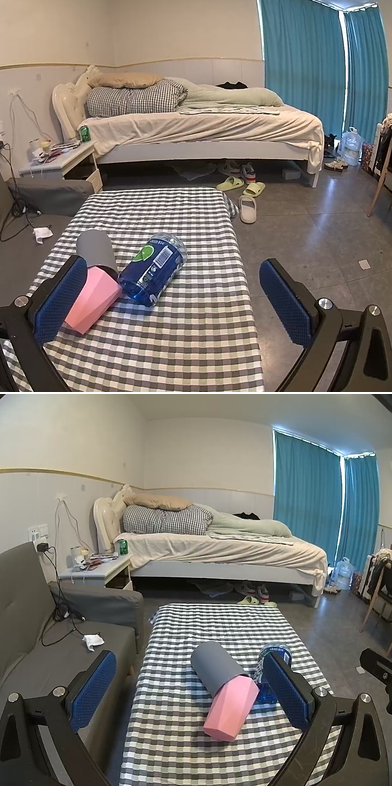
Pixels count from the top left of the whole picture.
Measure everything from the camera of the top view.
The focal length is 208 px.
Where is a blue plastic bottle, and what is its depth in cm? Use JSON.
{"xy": [154, 270], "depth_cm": 27.9}
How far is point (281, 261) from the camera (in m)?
0.926
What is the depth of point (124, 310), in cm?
28.2
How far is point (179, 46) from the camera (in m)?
2.291
